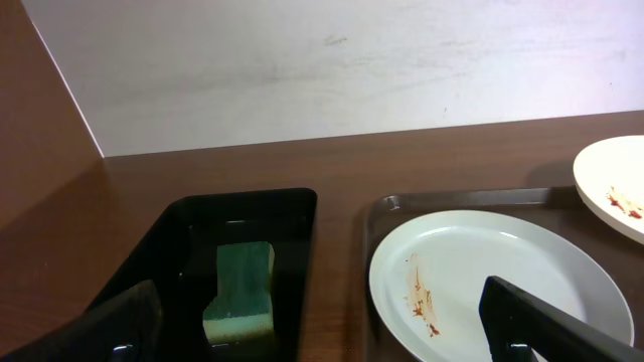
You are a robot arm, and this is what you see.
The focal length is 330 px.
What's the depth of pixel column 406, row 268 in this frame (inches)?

Roughly 12.2 inches.

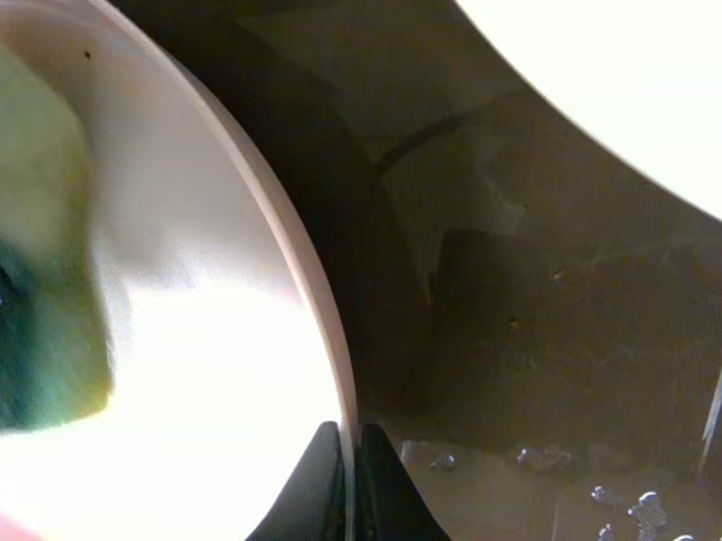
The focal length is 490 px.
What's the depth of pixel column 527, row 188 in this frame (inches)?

Roughly 3.4 inches.

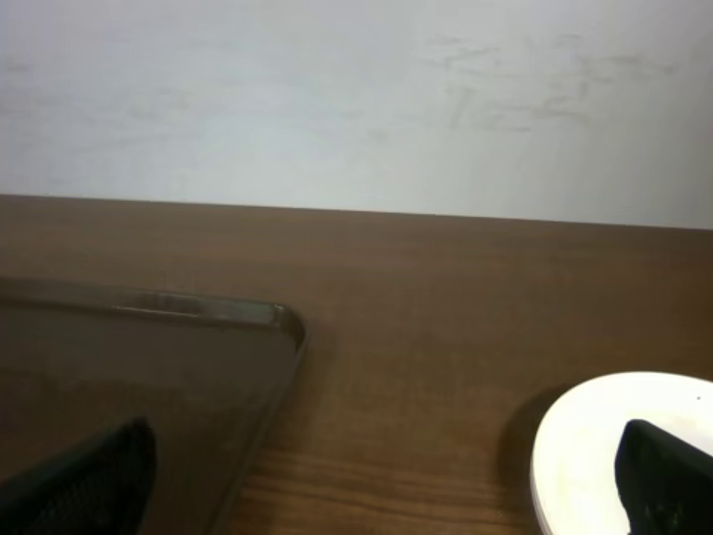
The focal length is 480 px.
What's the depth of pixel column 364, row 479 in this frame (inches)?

Roughly 11.1 inches.

